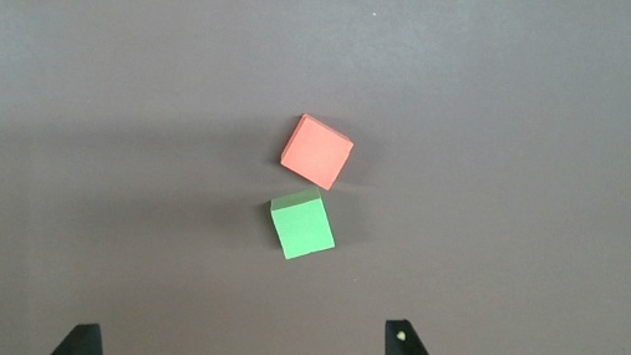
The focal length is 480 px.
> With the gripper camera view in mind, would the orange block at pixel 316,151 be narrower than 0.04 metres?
no
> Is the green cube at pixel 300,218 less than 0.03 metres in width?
no
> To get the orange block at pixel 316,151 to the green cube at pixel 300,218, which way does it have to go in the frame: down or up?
down
